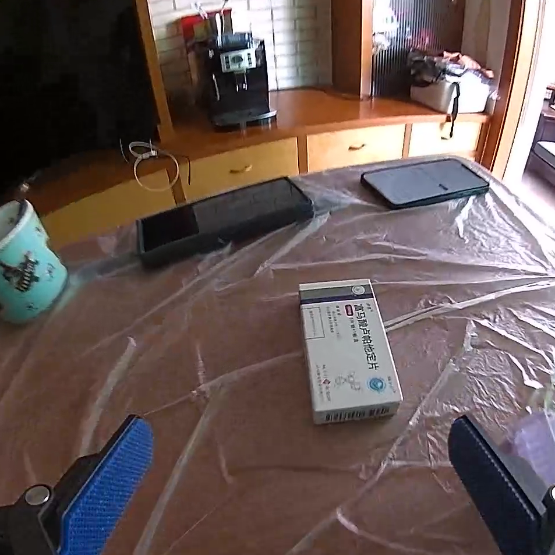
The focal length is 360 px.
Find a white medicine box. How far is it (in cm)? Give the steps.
Position in the image: (348, 352)
Edges: (305, 355), (389, 344)
Span in pixels = sqrt((389 - 305)**2 + (355 - 344)**2) = 85 px
Actual span ~ 5.0 cm
Distance from the camera = focal length * actual span / span in pixels = 360 * 5.0 / 85 = 21.2 cm
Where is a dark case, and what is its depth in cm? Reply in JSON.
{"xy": [221, 219], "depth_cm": 29.2}
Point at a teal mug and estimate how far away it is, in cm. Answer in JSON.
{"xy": [13, 268], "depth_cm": 21.4}
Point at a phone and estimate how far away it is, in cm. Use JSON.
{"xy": [423, 181], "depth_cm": 34.1}
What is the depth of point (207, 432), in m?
0.194
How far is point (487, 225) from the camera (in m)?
0.308
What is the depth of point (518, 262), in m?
0.275
